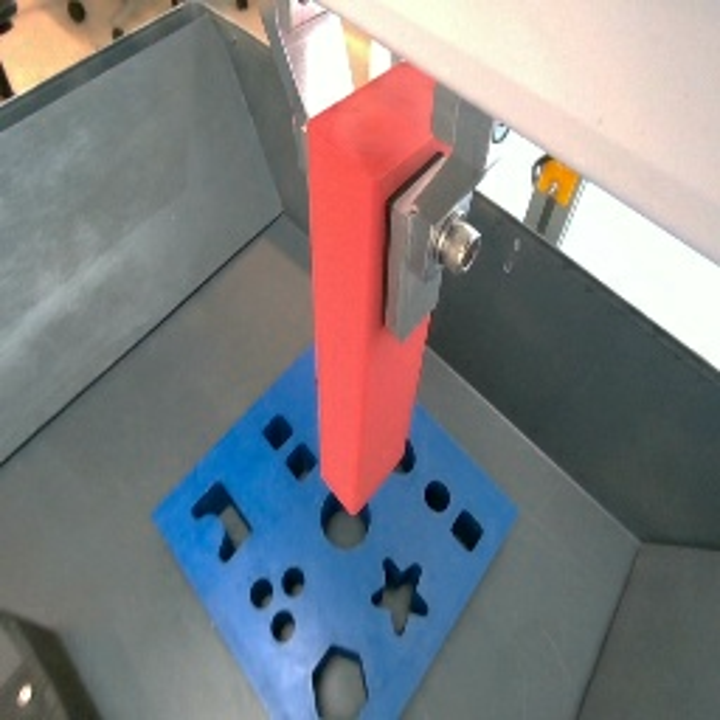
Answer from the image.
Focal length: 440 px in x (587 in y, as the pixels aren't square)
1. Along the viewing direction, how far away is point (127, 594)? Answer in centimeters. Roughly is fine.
40
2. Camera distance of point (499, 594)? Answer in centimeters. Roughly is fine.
40
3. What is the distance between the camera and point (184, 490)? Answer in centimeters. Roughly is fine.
39
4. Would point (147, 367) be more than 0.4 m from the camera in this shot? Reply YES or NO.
YES.
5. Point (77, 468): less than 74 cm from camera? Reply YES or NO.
YES.
